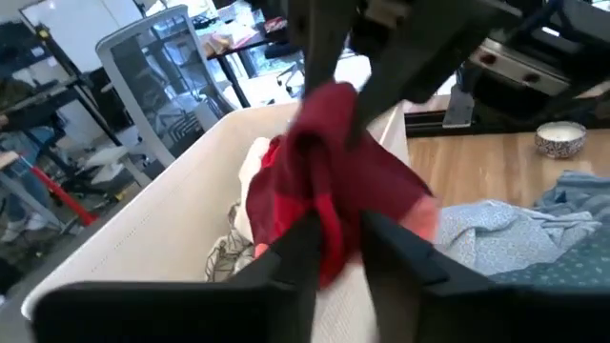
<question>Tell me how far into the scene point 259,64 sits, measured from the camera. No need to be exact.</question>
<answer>~3.75 m</answer>
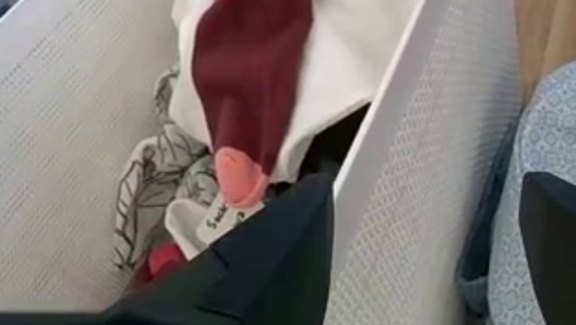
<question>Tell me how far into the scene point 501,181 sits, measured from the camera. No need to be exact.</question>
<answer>~0.39 m</answer>
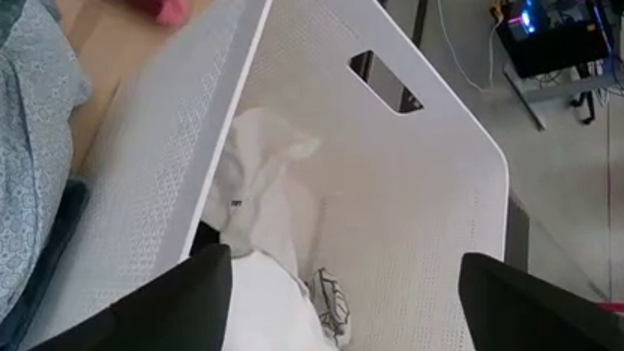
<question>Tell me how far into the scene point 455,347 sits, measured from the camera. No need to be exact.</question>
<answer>~0.40 m</answer>
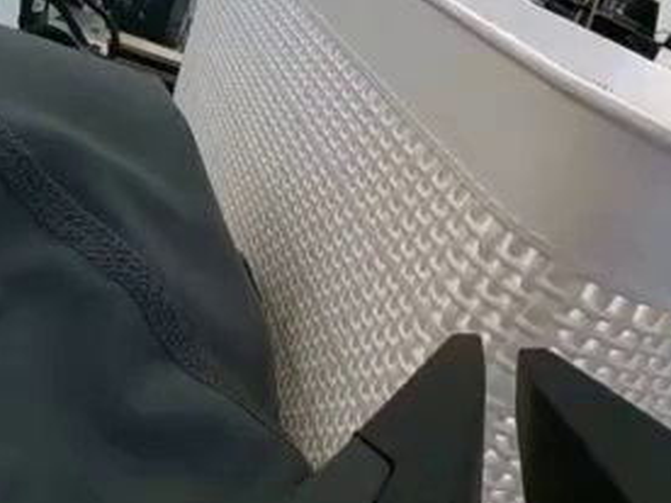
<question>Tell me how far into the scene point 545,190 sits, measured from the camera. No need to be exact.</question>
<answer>~0.11 m</answer>
